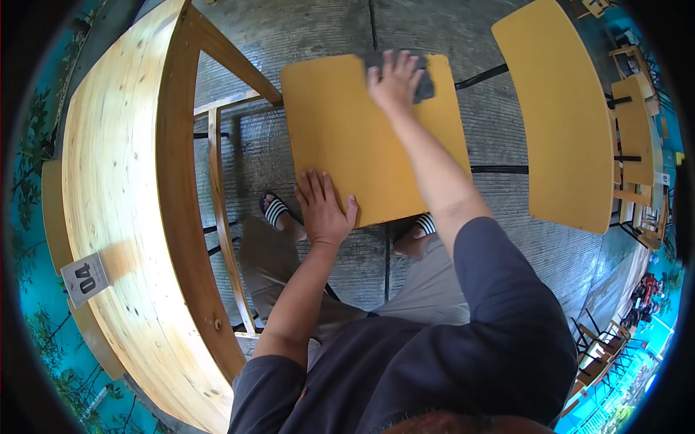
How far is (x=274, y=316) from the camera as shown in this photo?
12.20 inches

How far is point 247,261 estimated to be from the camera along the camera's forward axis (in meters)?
0.447

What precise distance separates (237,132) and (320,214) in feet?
2.349

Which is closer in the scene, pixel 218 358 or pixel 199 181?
pixel 218 358

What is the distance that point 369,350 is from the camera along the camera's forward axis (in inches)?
11.35

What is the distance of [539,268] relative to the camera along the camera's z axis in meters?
1.003

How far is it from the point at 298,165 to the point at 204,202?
0.749m

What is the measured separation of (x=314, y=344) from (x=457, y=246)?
373 mm

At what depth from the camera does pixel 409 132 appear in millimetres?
385

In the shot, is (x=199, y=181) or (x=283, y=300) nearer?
(x=283, y=300)

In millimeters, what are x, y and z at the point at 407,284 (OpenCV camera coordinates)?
(143, 176, 544)

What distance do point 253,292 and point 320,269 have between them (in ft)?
0.571

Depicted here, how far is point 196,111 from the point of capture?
718mm

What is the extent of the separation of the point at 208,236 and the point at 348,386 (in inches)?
40.80

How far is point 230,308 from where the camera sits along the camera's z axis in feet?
3.815

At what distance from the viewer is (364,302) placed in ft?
3.390

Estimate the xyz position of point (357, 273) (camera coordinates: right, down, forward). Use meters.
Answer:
(0.026, 0.269, 1.016)

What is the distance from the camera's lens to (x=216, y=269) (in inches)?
39.07

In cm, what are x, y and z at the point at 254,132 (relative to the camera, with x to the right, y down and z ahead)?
(-43.5, -37.4, 87.4)

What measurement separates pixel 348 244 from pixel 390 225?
0.204 m
